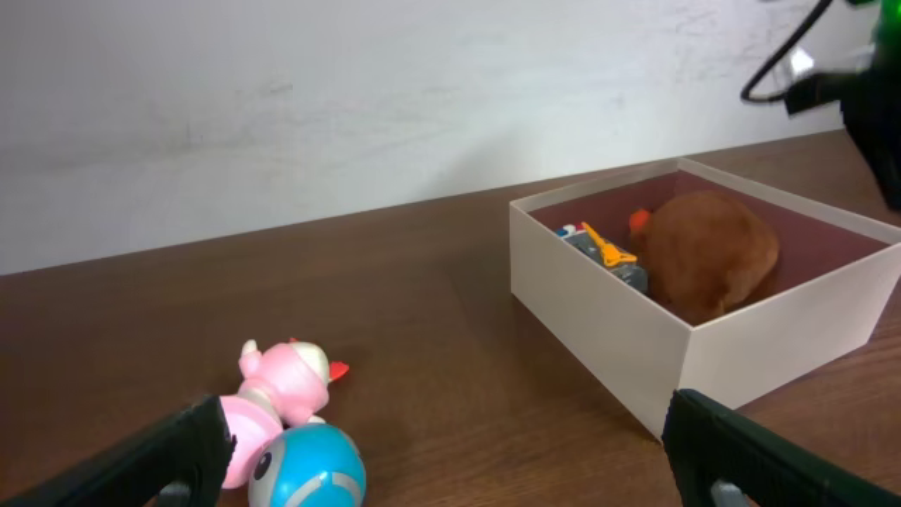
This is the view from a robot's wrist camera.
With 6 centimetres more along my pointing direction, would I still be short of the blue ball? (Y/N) Y
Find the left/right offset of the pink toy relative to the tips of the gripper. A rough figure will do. left by 11 centimetres
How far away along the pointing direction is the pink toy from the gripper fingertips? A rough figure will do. 17 centimetres
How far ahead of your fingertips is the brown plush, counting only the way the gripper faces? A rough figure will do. 23 centimetres
